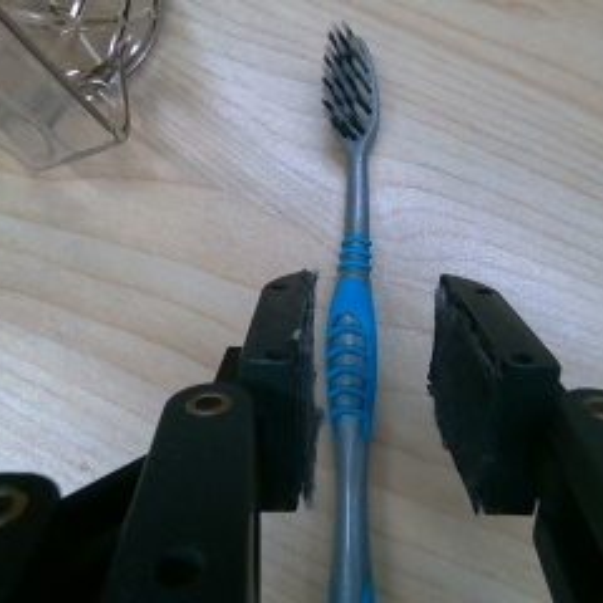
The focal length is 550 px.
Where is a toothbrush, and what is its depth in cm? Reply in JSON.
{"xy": [353, 94], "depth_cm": 14.3}
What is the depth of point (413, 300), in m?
0.145
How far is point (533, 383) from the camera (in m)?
0.075
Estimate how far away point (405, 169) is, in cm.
15.1
